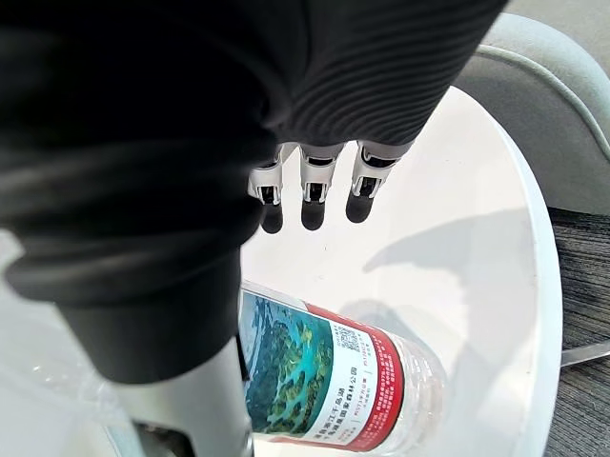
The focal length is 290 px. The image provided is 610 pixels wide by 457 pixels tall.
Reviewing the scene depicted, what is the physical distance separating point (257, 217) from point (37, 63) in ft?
0.136

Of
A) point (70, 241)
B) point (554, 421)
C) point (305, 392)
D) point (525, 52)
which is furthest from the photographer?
point (554, 421)

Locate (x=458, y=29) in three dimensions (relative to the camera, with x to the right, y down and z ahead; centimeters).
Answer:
(3.1, -4.1, 5.5)

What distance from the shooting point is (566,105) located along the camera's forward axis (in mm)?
271

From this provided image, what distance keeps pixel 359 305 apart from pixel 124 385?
0.188 metres

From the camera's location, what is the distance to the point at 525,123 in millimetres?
293

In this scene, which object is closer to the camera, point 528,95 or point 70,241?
point 70,241

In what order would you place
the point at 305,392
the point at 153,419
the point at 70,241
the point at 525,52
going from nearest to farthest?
the point at 70,241 → the point at 153,419 → the point at 305,392 → the point at 525,52

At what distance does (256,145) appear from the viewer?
0.183ft

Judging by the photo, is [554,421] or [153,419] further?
[554,421]

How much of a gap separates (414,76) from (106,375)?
0.312 ft

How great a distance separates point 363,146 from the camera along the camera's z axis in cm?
10.7

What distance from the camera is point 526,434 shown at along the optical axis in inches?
4.65

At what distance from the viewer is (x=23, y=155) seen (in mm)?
40

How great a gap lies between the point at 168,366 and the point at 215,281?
21 mm

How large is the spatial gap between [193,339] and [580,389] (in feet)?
2.418

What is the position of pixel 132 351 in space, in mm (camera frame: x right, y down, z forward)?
(-34, 23, 60)

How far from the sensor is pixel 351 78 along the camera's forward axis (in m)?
0.061

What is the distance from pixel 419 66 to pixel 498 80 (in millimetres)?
294

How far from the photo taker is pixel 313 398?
0.316ft

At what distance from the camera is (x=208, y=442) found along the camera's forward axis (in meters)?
0.076

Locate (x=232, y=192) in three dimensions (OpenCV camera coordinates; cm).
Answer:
(-1.3, -0.9, 5.8)

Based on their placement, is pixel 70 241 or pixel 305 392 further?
pixel 305 392
